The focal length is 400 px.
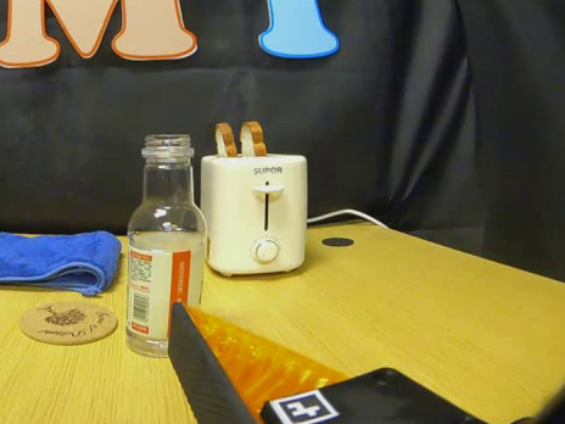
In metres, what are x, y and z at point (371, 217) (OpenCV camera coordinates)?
(0.193, 0.019, 0.817)

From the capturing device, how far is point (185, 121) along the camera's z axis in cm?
61.0

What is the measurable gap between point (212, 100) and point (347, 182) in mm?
319

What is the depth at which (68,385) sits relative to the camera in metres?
0.219

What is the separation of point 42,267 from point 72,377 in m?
0.219

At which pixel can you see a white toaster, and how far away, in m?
(255, 212), 0.462 m

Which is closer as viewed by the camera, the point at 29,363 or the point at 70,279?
the point at 29,363

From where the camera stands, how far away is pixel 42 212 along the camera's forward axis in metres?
0.579

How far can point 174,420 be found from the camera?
0.685ft

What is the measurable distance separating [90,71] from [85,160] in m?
0.171

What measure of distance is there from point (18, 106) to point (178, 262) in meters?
0.476

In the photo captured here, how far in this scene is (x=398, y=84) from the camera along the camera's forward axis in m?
0.757

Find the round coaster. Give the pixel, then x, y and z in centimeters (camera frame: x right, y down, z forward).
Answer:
[67, 324], at (-17.6, 12.3, 29.8)

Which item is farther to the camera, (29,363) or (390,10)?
(390,10)

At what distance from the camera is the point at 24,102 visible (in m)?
0.495

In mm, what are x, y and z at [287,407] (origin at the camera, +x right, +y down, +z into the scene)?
(8, 54, 87)

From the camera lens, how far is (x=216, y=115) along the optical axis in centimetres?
62.7

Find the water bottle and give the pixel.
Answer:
(166, 254)

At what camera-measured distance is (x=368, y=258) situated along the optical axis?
22.93 inches

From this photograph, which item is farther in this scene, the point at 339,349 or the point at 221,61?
the point at 221,61
